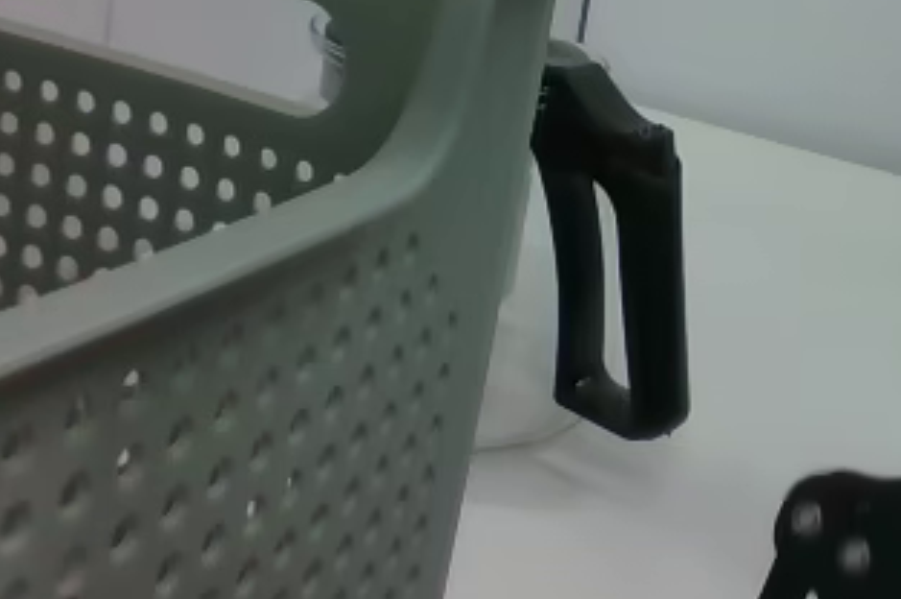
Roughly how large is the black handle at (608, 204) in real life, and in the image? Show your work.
Real span ≈ 10.6 cm
Edges: (604, 68), (616, 434)
Span in the image = √((616 − 604)² + (434 − 68)²) = 366 px
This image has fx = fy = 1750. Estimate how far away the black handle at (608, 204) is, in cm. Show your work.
Distance from the camera = focal length × real span / span in the image = 1750 × 10.6 / 366 = 50.7 cm
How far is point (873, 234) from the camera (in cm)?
77.7
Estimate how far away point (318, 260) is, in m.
0.25
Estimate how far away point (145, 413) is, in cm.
22.4
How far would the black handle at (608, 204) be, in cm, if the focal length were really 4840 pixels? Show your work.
Distance from the camera = focal length × real span / span in the image = 4840 × 10.6 / 366 = 140.2 cm
